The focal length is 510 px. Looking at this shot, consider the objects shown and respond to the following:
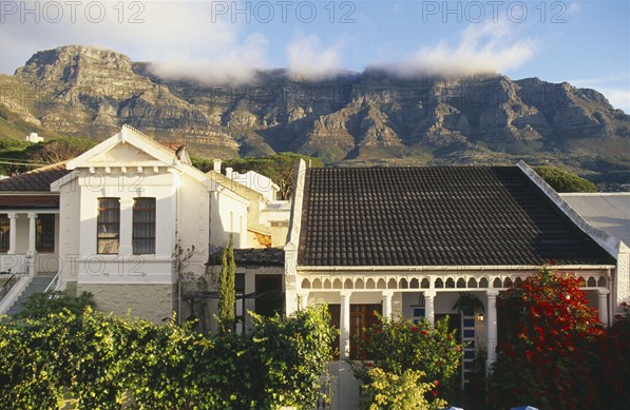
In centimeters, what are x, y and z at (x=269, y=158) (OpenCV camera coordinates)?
(-538, -550, 6078)

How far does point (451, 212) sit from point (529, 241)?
258cm

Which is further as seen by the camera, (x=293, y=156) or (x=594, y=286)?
(x=293, y=156)

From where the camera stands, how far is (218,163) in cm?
3315

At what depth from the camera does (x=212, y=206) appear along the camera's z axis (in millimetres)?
17996

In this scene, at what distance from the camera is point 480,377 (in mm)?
14372

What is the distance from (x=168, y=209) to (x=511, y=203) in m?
11.3

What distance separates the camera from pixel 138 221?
54.7ft

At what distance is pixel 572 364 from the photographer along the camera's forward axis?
474 inches

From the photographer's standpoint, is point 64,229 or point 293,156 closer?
point 64,229

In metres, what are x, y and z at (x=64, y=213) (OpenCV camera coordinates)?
(-8.63, 0.29, 17.68)

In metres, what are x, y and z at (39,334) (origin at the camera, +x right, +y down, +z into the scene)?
(-6.14, 2.89, 11.42)

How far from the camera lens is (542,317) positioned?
505 inches

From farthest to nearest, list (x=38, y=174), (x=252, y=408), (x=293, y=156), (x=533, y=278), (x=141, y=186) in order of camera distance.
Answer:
1. (x=293, y=156)
2. (x=38, y=174)
3. (x=141, y=186)
4. (x=533, y=278)
5. (x=252, y=408)

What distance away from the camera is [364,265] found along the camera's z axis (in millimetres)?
13720

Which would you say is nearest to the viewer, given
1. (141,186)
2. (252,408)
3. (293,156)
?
(252,408)

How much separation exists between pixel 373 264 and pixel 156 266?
283 inches

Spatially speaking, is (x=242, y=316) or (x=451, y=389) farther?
(x=242, y=316)

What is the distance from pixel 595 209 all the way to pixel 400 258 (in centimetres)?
951

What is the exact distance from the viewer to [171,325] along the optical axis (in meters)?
11.7

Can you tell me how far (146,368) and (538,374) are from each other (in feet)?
29.7

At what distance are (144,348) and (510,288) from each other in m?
9.35

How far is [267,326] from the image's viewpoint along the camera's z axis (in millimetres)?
11491
